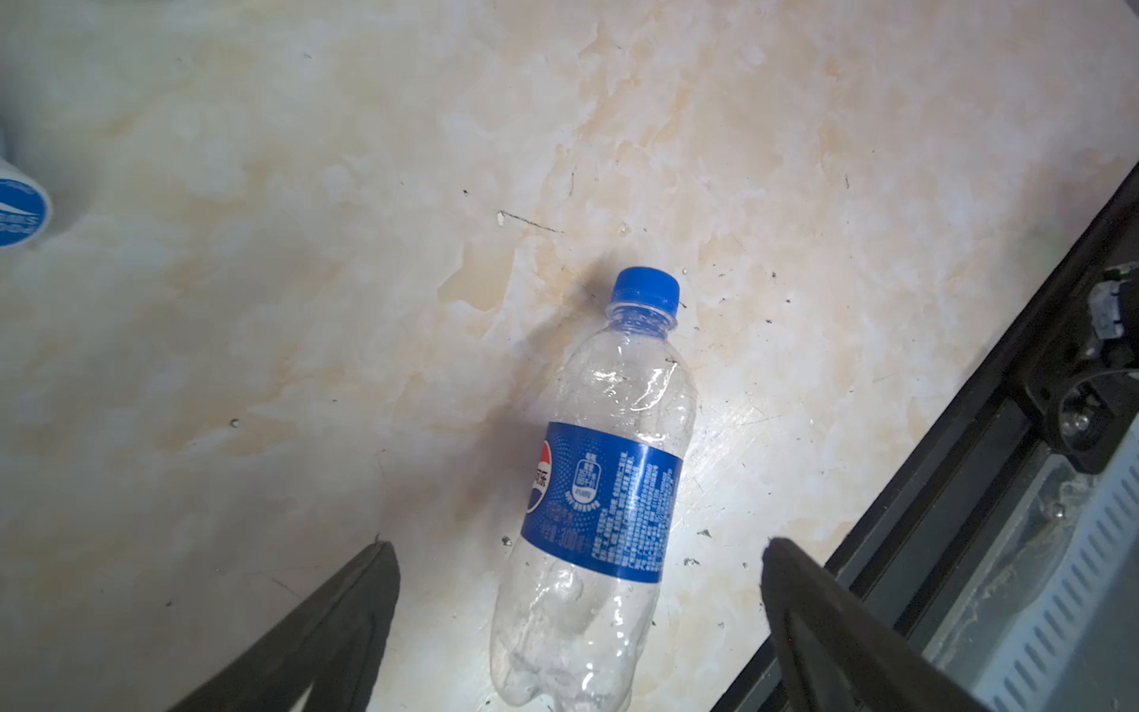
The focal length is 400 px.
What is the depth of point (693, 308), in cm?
21.4
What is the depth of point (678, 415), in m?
0.150
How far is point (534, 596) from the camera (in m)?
0.133
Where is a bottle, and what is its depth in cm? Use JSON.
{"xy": [579, 589], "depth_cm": 12.9}
